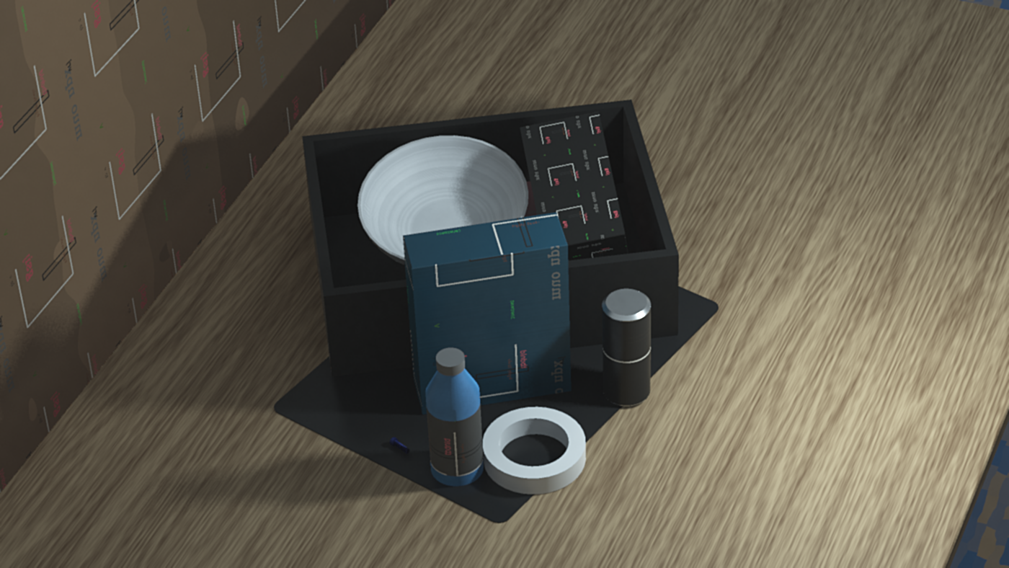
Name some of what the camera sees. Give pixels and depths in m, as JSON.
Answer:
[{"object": "bolt", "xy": [398, 445], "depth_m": 2.806}]

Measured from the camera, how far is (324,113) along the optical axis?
10.809 ft

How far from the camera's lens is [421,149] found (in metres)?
2.999

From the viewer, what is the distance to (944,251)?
3.039m

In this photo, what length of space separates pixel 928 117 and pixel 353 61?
75.6cm

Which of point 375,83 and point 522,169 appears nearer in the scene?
point 522,169

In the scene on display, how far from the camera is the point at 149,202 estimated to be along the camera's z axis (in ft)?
10.342

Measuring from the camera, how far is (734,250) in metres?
3.055

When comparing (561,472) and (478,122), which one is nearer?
(561,472)

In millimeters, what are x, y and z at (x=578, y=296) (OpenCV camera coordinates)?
(83, 14, 2881)

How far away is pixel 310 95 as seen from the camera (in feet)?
11.573

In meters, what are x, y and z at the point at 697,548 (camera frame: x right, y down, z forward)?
(0.202, 0.277, 2.683)

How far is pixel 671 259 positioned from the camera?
2865mm

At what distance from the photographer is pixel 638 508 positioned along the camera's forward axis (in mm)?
2730

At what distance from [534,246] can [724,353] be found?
1.008 ft

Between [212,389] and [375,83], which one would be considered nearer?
[212,389]

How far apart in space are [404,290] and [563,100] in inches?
21.77

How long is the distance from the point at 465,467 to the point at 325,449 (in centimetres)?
17.0
